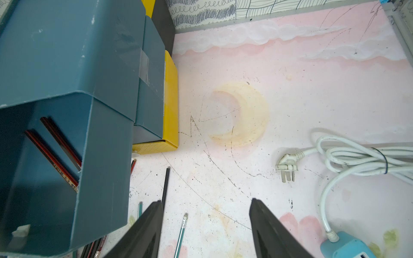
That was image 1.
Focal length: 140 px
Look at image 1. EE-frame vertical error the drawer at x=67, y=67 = 73 mm up.
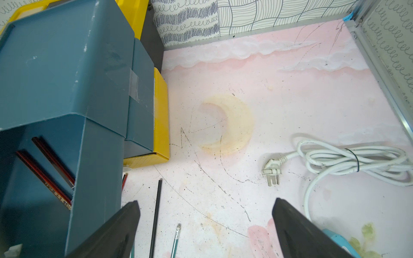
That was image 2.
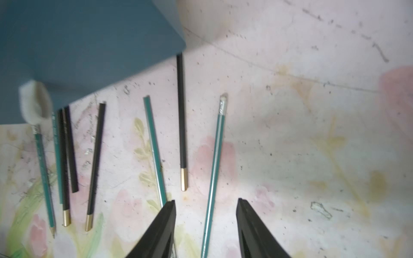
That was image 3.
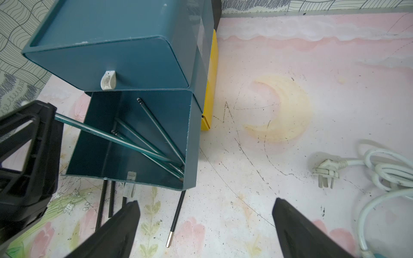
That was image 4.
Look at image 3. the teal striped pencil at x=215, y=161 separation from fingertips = 67 mm.
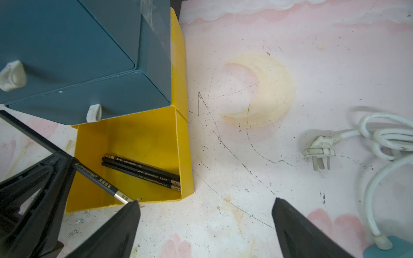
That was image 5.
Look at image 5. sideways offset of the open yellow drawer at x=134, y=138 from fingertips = 142 mm left.
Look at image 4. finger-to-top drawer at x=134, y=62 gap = 149 mm.
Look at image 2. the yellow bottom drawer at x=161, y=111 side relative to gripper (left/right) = Left.
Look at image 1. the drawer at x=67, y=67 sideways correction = 131 mm left.
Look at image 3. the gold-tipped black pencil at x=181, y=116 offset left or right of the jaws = 28 mm left.
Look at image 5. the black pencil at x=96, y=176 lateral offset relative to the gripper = 112 mm left.
